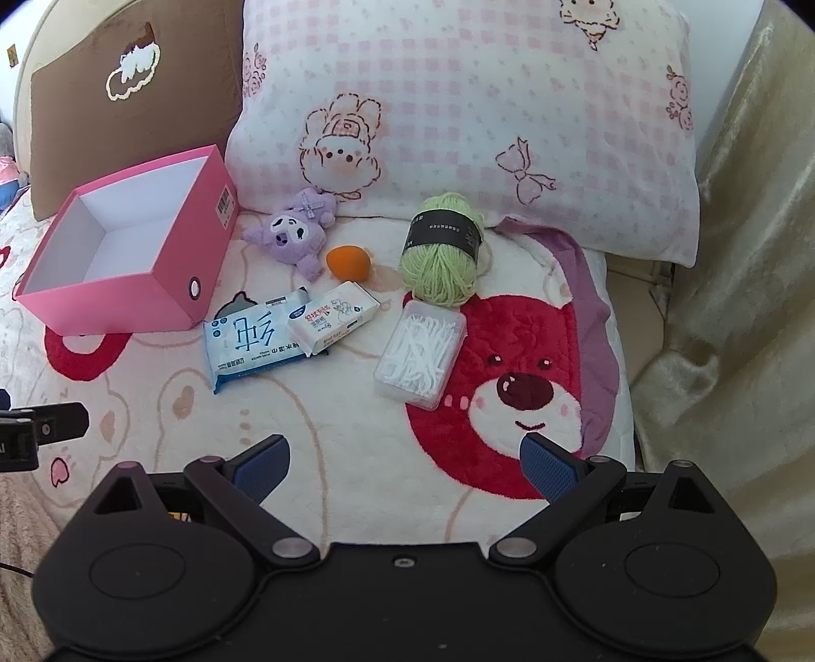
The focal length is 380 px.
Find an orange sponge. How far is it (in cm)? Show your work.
Position in the image: (348, 263)
Edge pixels: (325, 262), (372, 265)
Span in pixels = sqrt((372 - 325)^2 + (265 - 262)^2) = 47 px
True span ≈ 4.8 cm
Depth = focal length * true span / span in pixels = 380 * 4.8 / 47 = 38.8 cm
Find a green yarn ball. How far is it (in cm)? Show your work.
Position in the image: (443, 255)
Edge pixels: (405, 243), (478, 254)
Span in pixels = sqrt((478 - 405)^2 + (254 - 243)^2) = 74 px
True span ≈ 6.7 cm
Depth = focal length * true span / span in pixels = 380 * 6.7 / 74 = 34.4 cm
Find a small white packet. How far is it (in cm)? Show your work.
Position in the image: (331, 319)
Edge pixels: (295, 339), (368, 293)
Span in pixels = sqrt((368 - 295)^2 + (339 - 293)^2) = 86 px
True span ≈ 8.0 cm
Depth = focal length * true span / span in pixels = 380 * 8.0 / 86 = 35.3 cm
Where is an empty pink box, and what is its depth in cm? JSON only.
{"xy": [123, 301], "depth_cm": 30.2}
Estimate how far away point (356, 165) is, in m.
0.379
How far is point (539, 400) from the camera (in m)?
0.305
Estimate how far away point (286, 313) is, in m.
0.347
